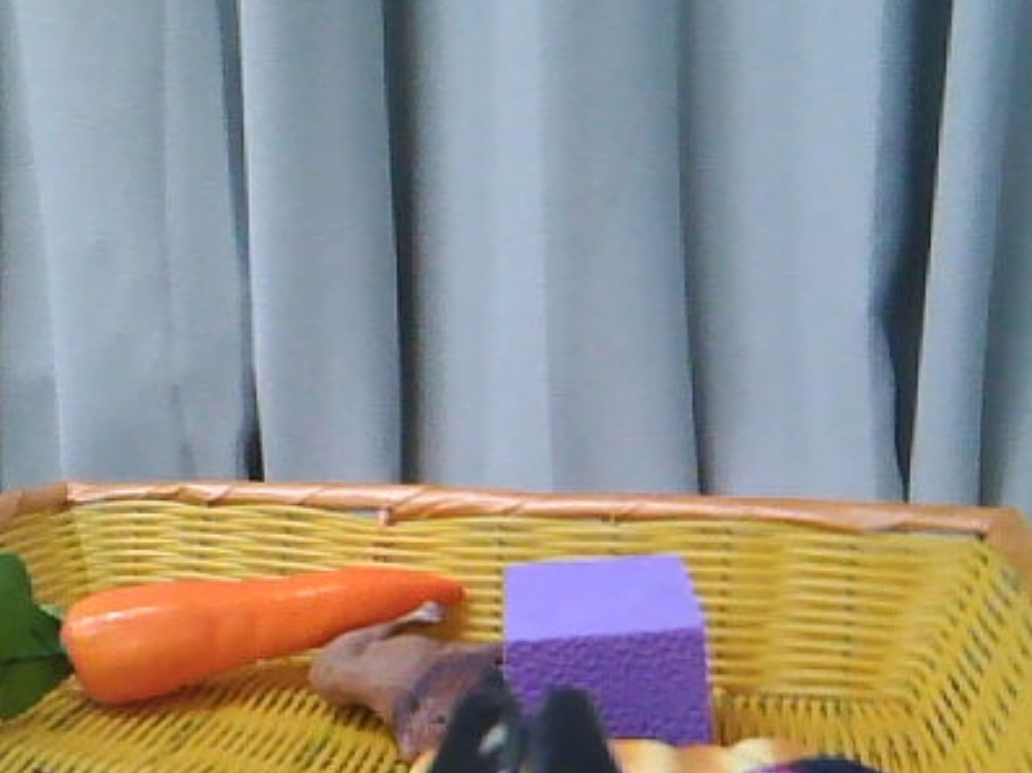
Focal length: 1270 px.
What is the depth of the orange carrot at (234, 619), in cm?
44.2
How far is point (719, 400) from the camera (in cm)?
68.6
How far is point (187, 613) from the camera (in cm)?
44.7
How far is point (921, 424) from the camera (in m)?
0.646
